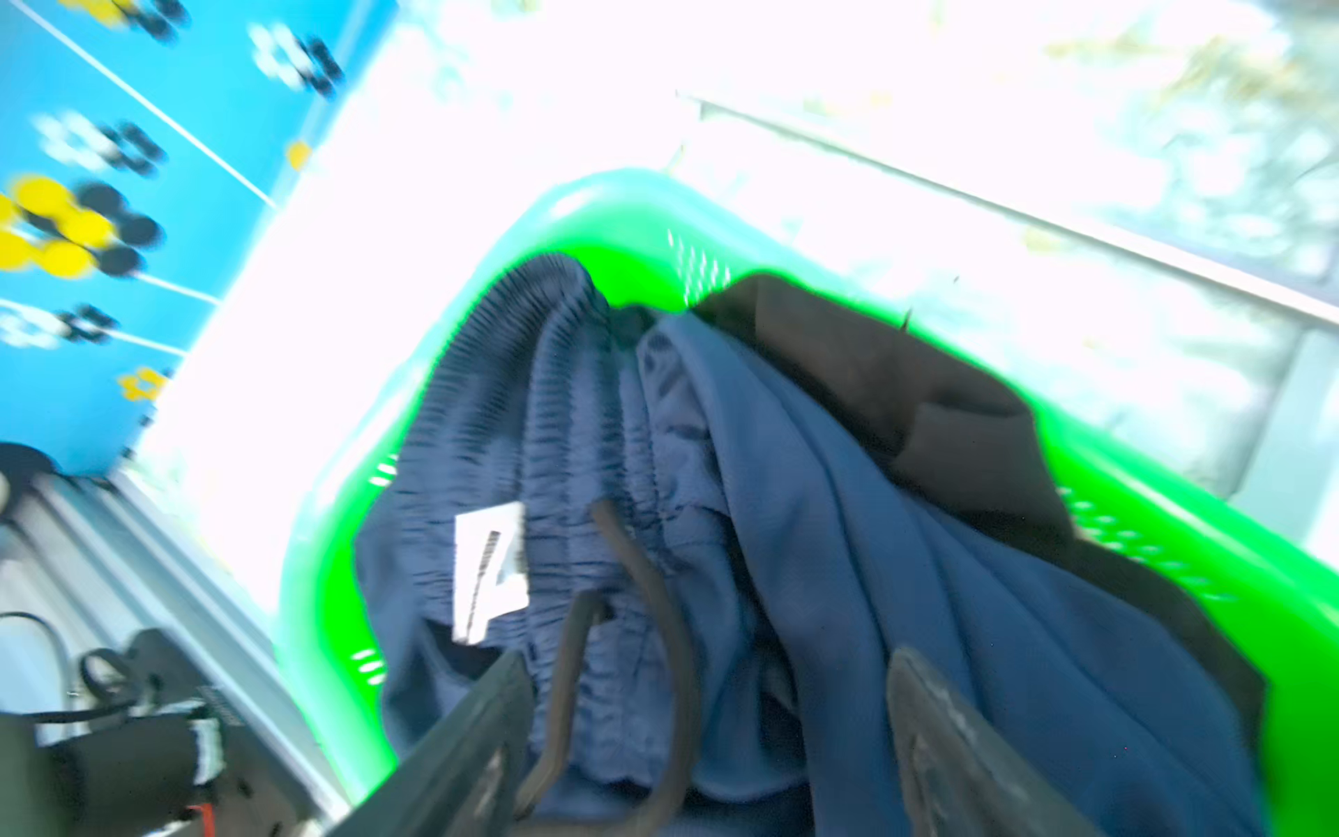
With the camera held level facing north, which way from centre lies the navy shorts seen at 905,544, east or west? East.
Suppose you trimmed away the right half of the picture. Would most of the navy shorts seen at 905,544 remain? No.
